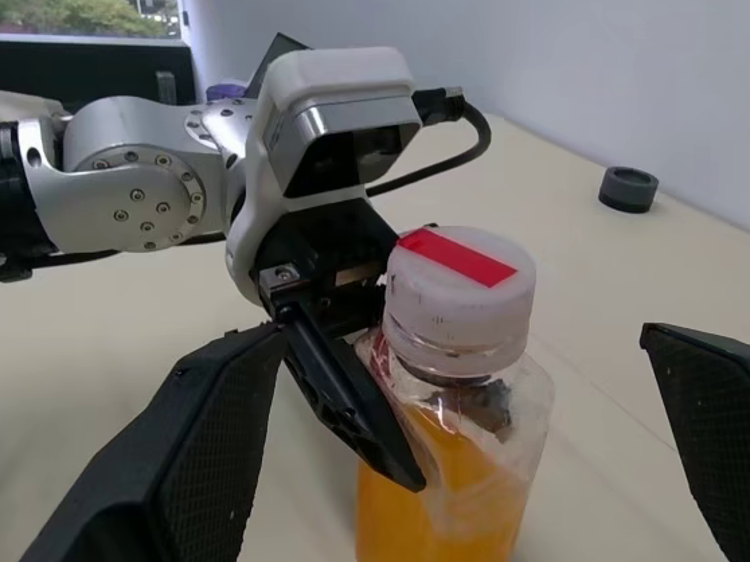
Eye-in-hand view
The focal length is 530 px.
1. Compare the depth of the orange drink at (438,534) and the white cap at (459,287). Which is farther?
Of the orange drink at (438,534) and the white cap at (459,287), the more distant from the viewpoint is the orange drink.
